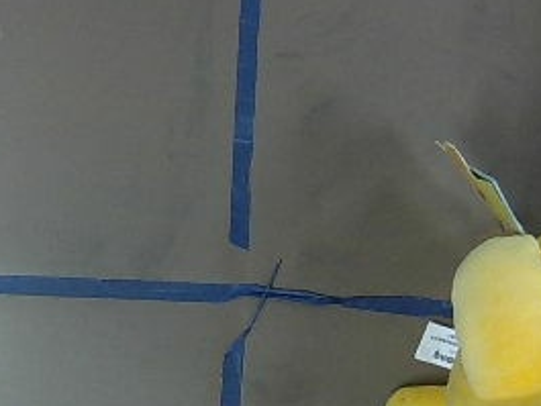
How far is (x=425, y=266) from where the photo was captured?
0.483 meters

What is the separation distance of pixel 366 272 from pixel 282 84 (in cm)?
10.2

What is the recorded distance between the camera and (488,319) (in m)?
0.350

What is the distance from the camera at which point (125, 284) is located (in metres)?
0.468

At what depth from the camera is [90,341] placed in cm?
46.6

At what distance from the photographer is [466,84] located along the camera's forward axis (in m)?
0.484

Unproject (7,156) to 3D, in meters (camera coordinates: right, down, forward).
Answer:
(-0.130, -0.023, 0.461)

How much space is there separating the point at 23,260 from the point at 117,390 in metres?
0.081

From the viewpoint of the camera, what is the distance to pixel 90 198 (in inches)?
18.33

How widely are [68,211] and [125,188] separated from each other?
3.0 centimetres

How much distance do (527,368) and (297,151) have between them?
0.177 meters

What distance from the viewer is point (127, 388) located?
18.44 inches

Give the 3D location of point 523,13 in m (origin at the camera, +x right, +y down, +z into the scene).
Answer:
(0.122, -0.092, 0.487)

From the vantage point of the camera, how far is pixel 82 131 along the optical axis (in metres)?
0.465

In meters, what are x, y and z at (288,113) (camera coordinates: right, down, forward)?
(0.009, -0.044, 0.475)

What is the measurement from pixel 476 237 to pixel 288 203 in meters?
0.095

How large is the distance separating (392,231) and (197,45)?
0.133 metres

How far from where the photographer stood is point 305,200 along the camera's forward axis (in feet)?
1.564
